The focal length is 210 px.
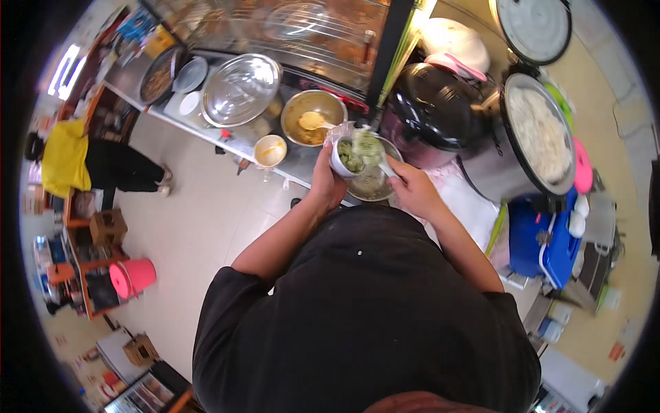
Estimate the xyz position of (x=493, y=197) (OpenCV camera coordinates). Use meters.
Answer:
(0.545, -0.034, 0.641)

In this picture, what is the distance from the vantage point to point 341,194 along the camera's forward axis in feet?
1.466

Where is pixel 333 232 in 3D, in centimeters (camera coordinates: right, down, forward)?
(-2.1, 4.5, 36.8)

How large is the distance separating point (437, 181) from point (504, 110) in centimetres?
32.8

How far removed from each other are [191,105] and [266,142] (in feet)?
1.011

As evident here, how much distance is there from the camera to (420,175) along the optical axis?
39.3 centimetres

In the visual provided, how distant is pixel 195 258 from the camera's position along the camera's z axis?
5.079 feet

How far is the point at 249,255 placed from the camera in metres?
0.370

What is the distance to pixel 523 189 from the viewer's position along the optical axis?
1.907 ft

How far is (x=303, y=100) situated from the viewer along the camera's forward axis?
0.597m

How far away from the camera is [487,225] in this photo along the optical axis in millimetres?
640

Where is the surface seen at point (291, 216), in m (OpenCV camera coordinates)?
(-0.106, 0.020, 0.407)

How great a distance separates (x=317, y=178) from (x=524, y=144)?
578mm

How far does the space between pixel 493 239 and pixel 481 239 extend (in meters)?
0.078

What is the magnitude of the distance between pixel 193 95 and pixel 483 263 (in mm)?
926

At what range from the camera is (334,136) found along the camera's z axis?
0.426 m

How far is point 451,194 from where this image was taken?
63.2 centimetres
